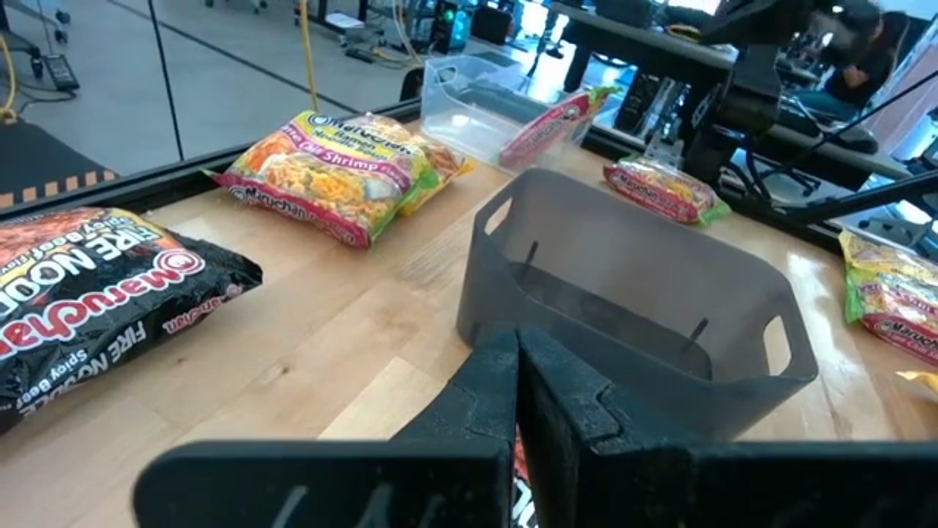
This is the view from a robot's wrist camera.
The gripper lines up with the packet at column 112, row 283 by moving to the left.
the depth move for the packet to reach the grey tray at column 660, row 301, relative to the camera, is farther
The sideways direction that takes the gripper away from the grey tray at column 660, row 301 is left.
